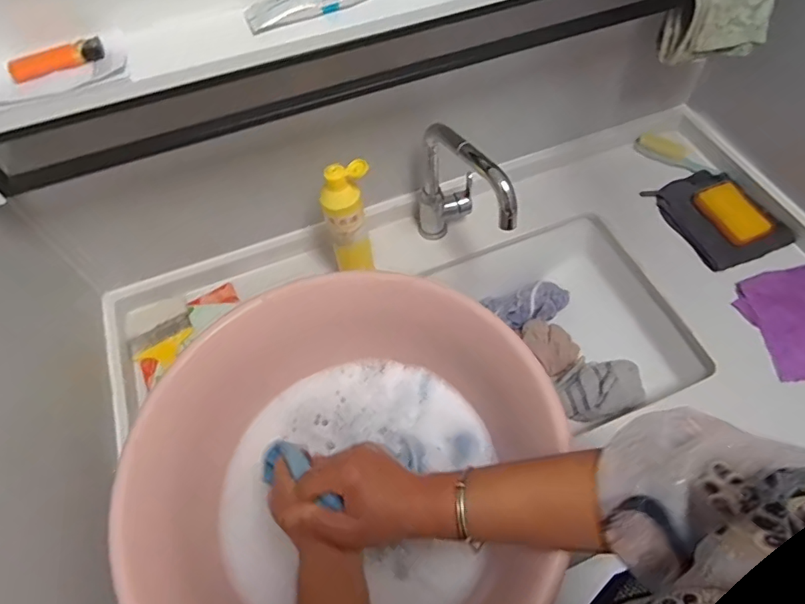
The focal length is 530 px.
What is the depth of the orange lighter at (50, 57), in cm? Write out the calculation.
Edges: (8, 73), (103, 46)
True size ≈ 9.1 cm
Size in the image = √((103 - 8)² + (73 - 46)²) = 99 px
Depth = focal length · true size / size in the image = 530 · 9.1 / 99 = 48.7 cm
